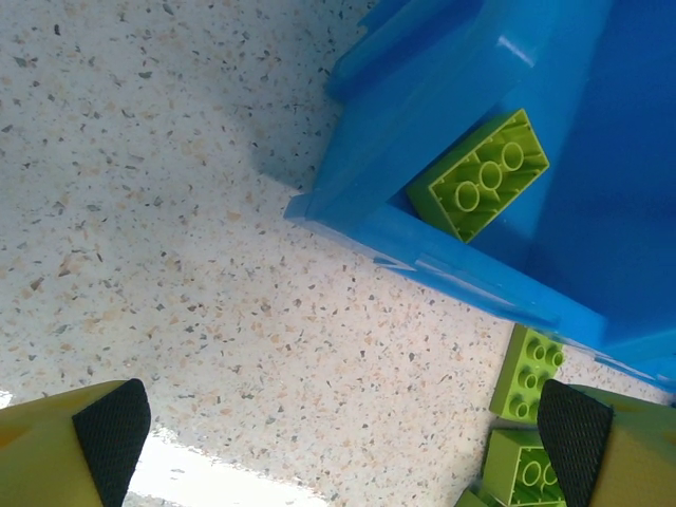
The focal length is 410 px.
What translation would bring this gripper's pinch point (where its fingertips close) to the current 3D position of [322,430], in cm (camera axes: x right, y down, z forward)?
(-0.8, 4.6, 9.3)

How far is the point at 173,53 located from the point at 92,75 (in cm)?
2.9

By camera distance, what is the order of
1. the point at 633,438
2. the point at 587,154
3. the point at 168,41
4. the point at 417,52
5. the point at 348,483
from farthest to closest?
the point at 587,154 > the point at 348,483 > the point at 168,41 > the point at 417,52 > the point at 633,438

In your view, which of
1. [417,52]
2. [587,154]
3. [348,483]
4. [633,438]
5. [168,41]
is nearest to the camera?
[633,438]

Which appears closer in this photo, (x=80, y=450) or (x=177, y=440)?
(x=80, y=450)

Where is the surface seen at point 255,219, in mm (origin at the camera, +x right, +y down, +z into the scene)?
(-34, -14, 167)

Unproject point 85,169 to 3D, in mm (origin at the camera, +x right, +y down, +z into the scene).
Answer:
(-88, -29, 141)

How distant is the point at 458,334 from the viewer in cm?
21.5

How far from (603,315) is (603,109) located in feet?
0.371

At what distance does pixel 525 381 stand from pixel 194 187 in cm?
19.1

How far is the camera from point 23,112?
13.3 cm

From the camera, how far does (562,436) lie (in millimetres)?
85

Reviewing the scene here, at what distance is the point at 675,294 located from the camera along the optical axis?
157 mm

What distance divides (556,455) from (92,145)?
165 millimetres

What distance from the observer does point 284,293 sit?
17.4cm

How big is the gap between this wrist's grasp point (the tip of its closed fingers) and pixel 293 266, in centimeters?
8.9

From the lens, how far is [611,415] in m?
0.072

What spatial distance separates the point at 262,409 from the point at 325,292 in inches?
2.22

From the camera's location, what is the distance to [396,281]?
0.647 ft

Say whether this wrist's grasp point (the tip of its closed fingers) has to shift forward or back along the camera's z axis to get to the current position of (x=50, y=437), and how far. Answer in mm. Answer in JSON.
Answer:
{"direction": "back", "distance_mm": 28}

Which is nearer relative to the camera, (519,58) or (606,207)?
(519,58)

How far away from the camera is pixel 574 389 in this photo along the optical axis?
82 millimetres

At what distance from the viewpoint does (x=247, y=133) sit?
0.536 ft

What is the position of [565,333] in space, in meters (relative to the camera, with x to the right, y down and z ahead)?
(0.092, 0.033, 0.165)

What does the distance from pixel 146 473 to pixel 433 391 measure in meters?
0.135

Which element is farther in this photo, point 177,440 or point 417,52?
point 177,440

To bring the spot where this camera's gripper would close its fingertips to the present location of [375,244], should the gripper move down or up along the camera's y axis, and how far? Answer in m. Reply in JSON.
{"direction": "up", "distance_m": 0.037}
